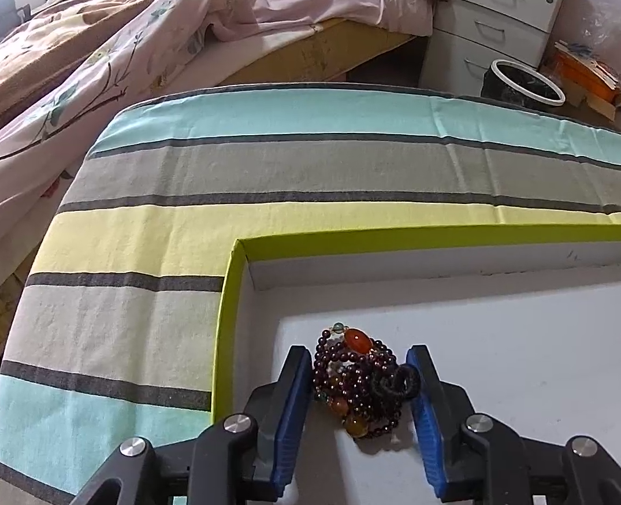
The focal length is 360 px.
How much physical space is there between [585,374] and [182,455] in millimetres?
161

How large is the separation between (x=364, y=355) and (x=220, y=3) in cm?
61.7

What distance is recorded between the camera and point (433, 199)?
7.11 inches

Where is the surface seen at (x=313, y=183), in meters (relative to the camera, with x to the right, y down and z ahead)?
(0.001, -0.037, 0.189)

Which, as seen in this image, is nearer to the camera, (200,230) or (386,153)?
(200,230)

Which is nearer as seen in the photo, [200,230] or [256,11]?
[200,230]

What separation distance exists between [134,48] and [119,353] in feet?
1.46

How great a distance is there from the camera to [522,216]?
17.4 cm

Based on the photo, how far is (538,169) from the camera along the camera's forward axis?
19.8 centimetres

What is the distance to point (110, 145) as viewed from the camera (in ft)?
0.72

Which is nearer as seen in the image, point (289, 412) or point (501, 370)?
point (289, 412)

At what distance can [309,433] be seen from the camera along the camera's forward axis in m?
0.11

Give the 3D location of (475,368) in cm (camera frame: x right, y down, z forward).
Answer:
(6.5, 4.6, 12.5)

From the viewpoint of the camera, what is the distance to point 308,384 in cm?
10.7

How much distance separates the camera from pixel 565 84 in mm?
941

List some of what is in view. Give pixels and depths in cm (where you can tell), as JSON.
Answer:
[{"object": "black bin", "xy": [528, 85]}, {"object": "striped cloth", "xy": [308, 182], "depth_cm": 18.9}, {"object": "bed", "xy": [193, 10], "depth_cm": 44.1}]

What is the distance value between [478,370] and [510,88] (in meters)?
0.93

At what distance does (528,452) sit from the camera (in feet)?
0.20
